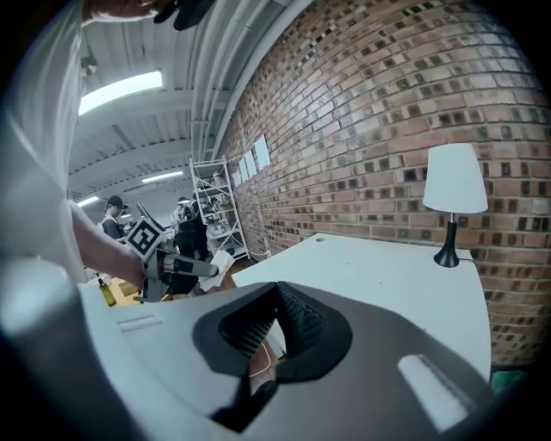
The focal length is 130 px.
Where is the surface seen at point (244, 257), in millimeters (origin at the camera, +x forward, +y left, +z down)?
(2542, 647, 793)

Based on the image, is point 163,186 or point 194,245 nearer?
point 194,245

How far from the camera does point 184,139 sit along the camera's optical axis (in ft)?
8.40

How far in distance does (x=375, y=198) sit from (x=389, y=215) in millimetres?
99

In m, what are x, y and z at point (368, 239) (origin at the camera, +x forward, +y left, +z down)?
(0.583, -0.467, 0.103)

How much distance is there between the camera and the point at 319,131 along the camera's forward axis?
2.083 ft

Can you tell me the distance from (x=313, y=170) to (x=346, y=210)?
31.5 cm

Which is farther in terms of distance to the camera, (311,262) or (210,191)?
(210,191)

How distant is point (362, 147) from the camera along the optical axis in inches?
19.11

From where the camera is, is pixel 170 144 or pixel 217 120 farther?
pixel 170 144

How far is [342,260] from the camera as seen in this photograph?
1.569 feet

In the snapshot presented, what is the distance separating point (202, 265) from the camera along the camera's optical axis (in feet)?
0.77

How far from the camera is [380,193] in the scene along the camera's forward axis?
48.1cm

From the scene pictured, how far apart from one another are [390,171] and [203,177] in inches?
115.77

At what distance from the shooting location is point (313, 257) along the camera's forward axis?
571mm

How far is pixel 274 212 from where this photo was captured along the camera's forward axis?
128.3cm

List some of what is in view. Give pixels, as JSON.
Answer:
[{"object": "lamp", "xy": [454, 185]}]

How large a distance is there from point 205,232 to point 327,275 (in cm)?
198.4
